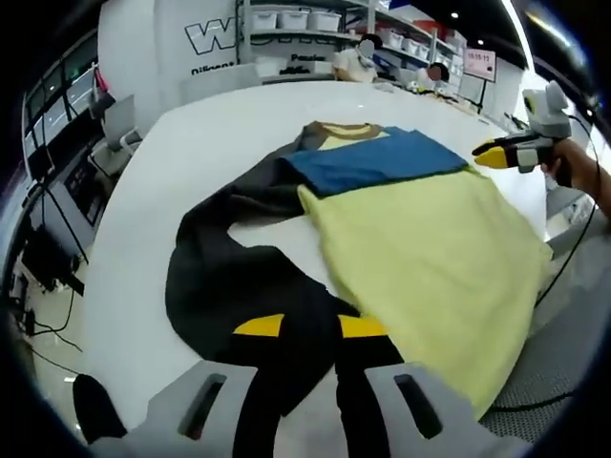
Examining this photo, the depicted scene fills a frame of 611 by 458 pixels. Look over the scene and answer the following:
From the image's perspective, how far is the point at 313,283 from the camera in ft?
0.448

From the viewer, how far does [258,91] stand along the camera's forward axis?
27.30 inches

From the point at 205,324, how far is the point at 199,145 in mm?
323

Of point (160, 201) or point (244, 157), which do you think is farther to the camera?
point (244, 157)

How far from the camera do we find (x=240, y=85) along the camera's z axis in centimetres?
83.6

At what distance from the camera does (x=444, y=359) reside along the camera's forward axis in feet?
0.314

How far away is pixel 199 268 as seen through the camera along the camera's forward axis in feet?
0.433

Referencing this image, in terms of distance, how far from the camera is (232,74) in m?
0.776

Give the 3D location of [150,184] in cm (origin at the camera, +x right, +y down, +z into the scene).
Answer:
(-24.2, -6.8, 23.1)

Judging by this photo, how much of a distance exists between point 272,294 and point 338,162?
17.3cm

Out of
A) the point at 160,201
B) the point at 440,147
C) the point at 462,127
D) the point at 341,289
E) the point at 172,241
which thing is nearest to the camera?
the point at 341,289

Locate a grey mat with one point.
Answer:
(558, 371)

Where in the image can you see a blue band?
(382, 162)

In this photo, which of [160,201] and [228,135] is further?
[228,135]

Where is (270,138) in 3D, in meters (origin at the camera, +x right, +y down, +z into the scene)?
(-0.065, -0.150, 0.308)

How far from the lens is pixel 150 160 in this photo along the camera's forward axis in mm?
290

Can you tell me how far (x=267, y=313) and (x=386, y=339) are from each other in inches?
2.85

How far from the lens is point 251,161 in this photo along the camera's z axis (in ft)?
0.835

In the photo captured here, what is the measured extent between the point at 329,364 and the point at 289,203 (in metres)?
0.139

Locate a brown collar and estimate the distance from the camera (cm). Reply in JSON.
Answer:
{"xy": [346, 131], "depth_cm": 32.6}

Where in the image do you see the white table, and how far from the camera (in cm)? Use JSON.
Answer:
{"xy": [191, 143], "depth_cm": 32.0}
